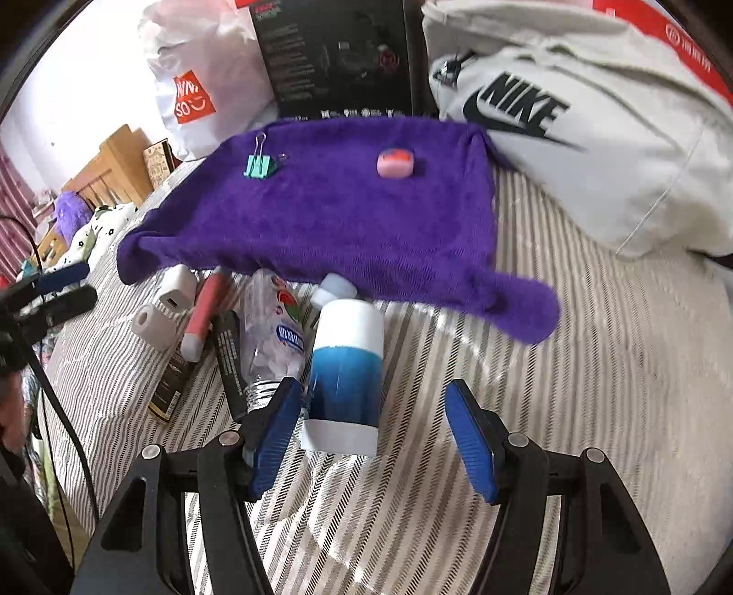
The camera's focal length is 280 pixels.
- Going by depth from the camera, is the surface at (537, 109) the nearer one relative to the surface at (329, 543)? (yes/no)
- No.
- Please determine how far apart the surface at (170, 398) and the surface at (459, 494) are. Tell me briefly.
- Approximately 18.9 centimetres.
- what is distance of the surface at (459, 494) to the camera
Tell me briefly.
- Around 11.4 centimetres.
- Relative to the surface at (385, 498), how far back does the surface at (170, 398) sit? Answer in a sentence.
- That's about 3.3 centimetres.
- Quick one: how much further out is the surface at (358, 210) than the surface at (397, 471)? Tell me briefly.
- 9.6 centimetres farther.
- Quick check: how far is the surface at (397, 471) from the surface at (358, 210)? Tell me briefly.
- Estimated: 19.1 centimetres.
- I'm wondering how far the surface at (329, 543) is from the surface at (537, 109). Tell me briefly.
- Looks like 33.1 centimetres.
